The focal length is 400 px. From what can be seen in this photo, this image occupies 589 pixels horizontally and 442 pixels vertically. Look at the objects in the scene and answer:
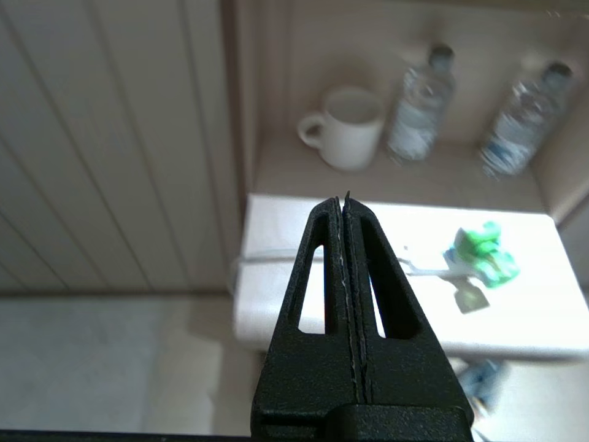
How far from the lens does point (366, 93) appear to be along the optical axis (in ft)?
2.074

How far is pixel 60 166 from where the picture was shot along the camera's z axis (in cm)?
87.3

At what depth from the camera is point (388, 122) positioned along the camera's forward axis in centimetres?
68.9

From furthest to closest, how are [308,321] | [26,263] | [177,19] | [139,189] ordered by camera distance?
1. [26,263]
2. [139,189]
3. [177,19]
4. [308,321]

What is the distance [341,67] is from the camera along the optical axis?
618 millimetres

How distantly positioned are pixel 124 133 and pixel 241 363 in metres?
0.758

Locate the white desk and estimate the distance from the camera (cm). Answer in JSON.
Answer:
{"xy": [526, 320], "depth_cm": 51.9}

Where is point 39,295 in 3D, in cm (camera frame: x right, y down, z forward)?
(-85.0, 25.0, 135.2)

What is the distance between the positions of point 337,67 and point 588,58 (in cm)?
35.9

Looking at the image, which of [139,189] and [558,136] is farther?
[139,189]

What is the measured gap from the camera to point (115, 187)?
92.2cm

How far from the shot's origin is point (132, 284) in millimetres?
1288

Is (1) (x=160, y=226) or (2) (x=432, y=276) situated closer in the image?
(2) (x=432, y=276)

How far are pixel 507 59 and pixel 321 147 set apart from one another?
0.999 ft

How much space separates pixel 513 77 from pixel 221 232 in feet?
2.426

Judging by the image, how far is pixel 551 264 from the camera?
1.872 ft

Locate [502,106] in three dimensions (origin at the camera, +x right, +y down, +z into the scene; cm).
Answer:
(34.3, -18.8, 64.9)

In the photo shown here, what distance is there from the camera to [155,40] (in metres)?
0.637
